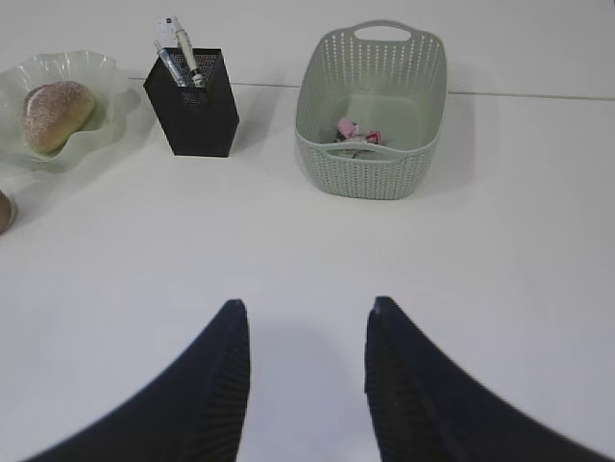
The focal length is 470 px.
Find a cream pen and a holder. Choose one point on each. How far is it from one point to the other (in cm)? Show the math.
Cream pen: at (183, 38), depth ≈ 53.4 cm
Holder: at (199, 119), depth ≈ 54.9 cm
Offset in the image plane ≈ 9.0 cm
Depth offset = 54.9 - 53.4 = 1.5 cm
Straight-line distance = √(offset in the image plane² + depth offset²) = √(9.0² + 1.5²) = 9.1 cm
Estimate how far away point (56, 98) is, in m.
0.598
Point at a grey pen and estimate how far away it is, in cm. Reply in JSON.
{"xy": [163, 53], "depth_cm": 54.8}
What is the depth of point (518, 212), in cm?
50.6
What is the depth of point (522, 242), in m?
0.483
